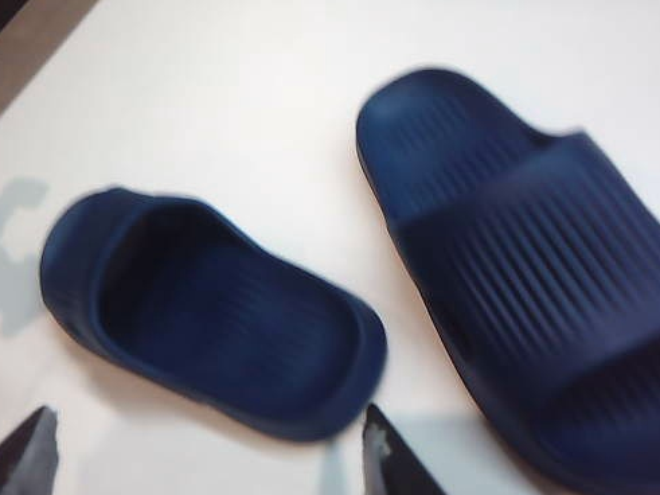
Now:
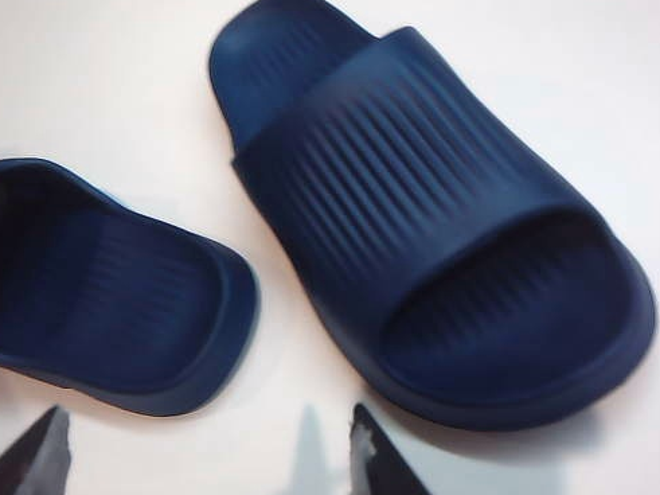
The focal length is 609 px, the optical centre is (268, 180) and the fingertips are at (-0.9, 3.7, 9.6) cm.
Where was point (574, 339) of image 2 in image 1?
out of view
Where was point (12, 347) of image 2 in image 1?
[154, 360]
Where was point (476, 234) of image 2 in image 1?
[645, 334]
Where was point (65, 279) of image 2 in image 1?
[203, 305]
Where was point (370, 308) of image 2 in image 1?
[530, 386]
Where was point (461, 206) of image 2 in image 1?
[633, 306]
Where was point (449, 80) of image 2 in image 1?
[624, 188]
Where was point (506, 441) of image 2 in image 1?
out of view
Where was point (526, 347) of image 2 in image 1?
out of view
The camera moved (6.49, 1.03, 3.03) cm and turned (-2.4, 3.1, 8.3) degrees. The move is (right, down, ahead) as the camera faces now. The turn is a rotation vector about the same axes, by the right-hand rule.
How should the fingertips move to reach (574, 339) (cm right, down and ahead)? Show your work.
Same point in image 1: out of view, so can't triangulate
Depth ≈ 20.7 cm
Right of the camera = (x - centre x) · depth / focal length = (574 - 268) · 20.7 / 609 = 10.4 cm
Down from the camera = (y - centre y) · depth / focal length = (339 - 180) · 20.7 / 609 = 5.4 cm
From the fingertips = (right, down, depth) - fingertips = (10.4, 5.4, 20.7) - (-0.9, 3.7, 9.6) = (11.3, 1.7, 11.1) cm
Would the fingertips close on that exact spot? no
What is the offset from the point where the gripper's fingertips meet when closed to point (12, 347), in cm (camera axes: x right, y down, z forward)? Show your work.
Same point in image 1: (154, 360)
Lens distortion: small
With the camera's turn undone = (154, 360) rotated by (2.4, -3.1, -8.3) degrees = (147, 351)
Shift in x = 147 - 12 = 135 px
Pixels from centre = 147 - 268 = -121 px
Depth = (focal length · move right - pixels from centre · move ahead) / shift = (609 · 6.49 - (-121) · 3.03) / 135 = (3952.41 - (-366.63)) / 135 = 4319.04 / 135 = 32.0 cm
Right of the camera ≈ -13.3 cm
Down from the camera ≈ 8.7 cm
From the fingertips = (right, down, depth) - fingertips = (-13.3, 8.7, 32.0) - (-0.9, 3.7, 9.6) = (-12.4, 5.0, 22.4) cm
Would the fingertips close on that exact spot? no
